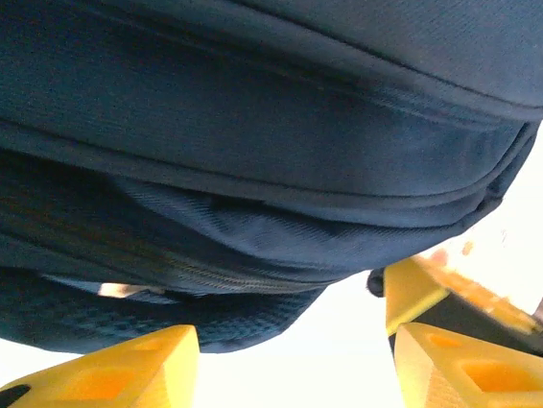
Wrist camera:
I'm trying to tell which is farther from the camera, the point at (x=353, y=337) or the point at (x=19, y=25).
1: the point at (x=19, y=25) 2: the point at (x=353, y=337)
2: the point at (x=353, y=337)
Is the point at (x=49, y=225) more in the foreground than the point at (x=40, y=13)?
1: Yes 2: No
2: No
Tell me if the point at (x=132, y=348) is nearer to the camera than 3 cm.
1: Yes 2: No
2: No
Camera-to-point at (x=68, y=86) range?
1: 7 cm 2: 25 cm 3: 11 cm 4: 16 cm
1: 7 cm
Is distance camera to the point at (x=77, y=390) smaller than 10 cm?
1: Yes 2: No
1: Yes
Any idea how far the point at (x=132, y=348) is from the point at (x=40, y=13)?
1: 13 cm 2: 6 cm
2: 6 cm
